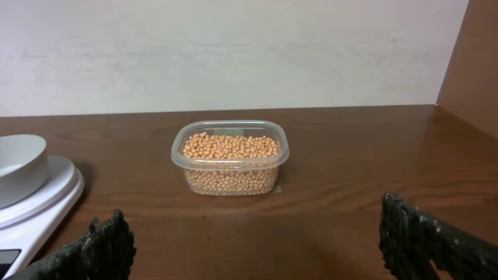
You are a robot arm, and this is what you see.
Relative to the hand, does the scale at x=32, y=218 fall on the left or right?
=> Left
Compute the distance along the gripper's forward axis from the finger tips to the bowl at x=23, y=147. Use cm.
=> 24.5 centimeters
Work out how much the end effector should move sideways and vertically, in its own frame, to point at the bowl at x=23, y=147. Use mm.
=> Left by 320 millimeters / down by 88 millimeters
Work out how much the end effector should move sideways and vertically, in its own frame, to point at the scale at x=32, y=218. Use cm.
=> Left by 25.7 centimeters / down by 13.9 centimeters
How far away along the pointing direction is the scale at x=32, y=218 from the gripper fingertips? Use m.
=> 0.158 meters
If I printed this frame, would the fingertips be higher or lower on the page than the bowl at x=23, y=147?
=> Lower
